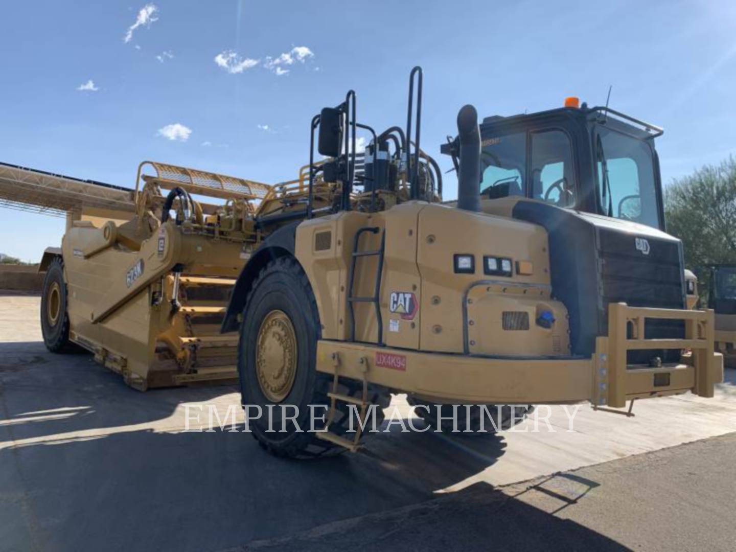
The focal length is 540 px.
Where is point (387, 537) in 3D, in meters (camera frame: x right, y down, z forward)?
(0.11, 1.48, 3.07)

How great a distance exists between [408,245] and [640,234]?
161 centimetres

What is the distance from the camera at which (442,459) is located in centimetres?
455

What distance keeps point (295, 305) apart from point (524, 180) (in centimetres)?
194

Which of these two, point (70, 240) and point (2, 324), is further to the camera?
point (2, 324)

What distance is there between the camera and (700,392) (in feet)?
11.4

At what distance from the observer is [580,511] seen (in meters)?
3.58

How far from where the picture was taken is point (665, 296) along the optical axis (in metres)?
3.66

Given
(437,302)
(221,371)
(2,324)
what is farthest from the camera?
(2,324)

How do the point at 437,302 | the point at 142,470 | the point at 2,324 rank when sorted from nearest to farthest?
the point at 437,302 < the point at 142,470 < the point at 2,324

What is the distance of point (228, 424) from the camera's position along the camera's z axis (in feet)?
17.1

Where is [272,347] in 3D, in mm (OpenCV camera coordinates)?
(-746, 562, 4250)

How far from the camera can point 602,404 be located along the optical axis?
9.85ft

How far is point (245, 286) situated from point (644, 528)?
356cm

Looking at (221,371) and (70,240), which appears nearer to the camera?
(221,371)

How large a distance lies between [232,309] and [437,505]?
2549mm

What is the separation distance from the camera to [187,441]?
4582mm

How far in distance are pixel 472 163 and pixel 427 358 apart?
3.86 ft

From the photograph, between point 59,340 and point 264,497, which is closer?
point 264,497

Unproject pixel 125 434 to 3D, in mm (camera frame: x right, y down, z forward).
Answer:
(-2088, 1369, 4684)

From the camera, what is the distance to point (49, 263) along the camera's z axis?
9578 millimetres

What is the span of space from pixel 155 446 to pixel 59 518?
1.33 meters

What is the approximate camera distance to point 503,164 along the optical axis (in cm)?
423
